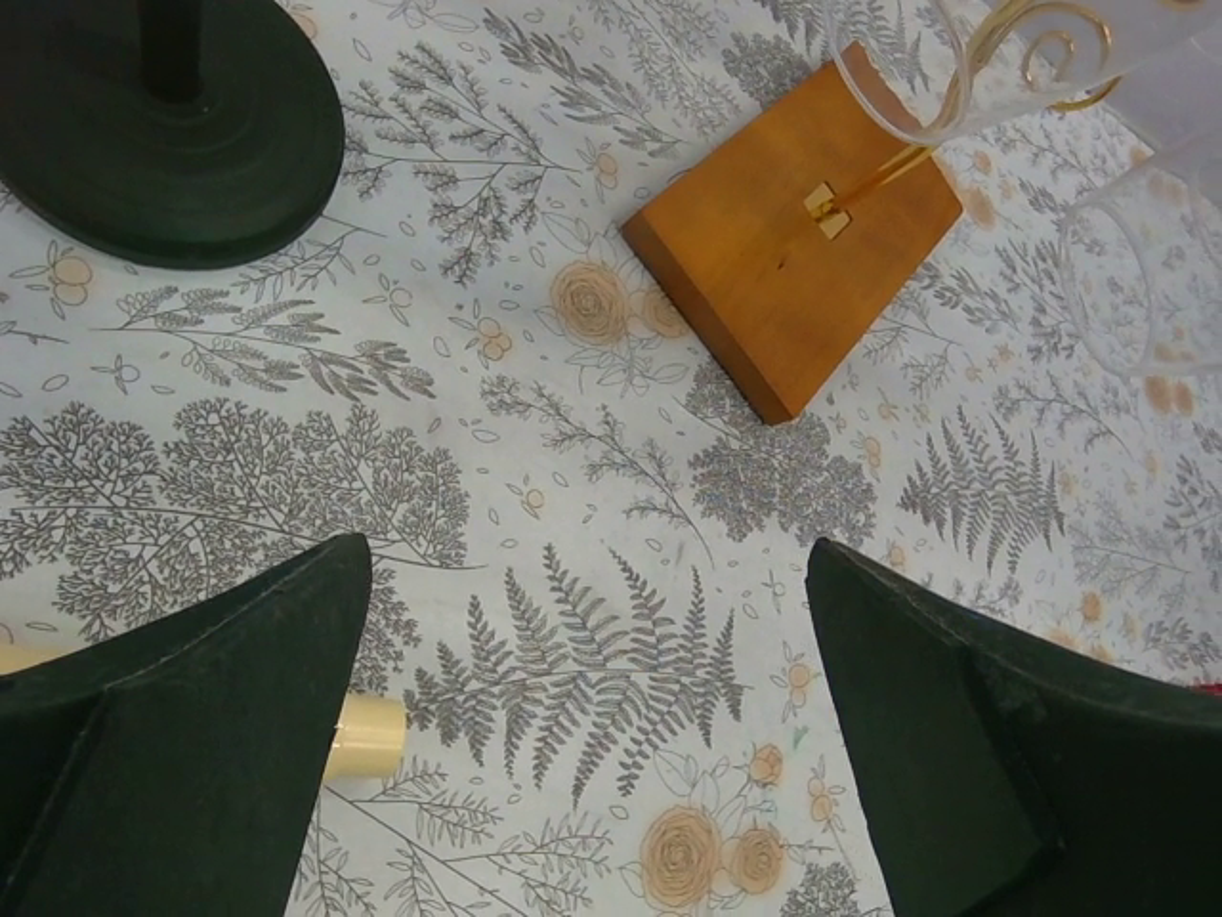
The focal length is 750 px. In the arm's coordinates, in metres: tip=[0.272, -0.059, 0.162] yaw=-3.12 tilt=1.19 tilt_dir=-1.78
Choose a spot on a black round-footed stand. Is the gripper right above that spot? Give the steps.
Black round-footed stand: pixel (172, 128)
Spot straight below the gripper: (393, 600)
Offset right in the image ≈ -0.091 m
Offset up in the image ≈ 0.150 m
Image right, in the arm's axes = (cos(yaw), sin(yaw)) = (cos(-3.12), sin(-3.12)) = (-1.000, -0.022)
Image up, in the arm's axes = (-sin(yaw), cos(yaw)) = (0.022, -1.000)
Move = offset right × image right + offset up × image up = -0.091 × (-1.000, -0.022) + 0.150 × (0.022, -1.000) = (0.094, -0.148) m
Goal = tip + move = (0.272, -0.059) + (0.094, -0.148) = (0.366, -0.207) m
Distance to move = √(0.094² + (-0.148)²) = 0.175 m
Lined up (within 0.02 m)? 0.175 ≥ 0.02, so no
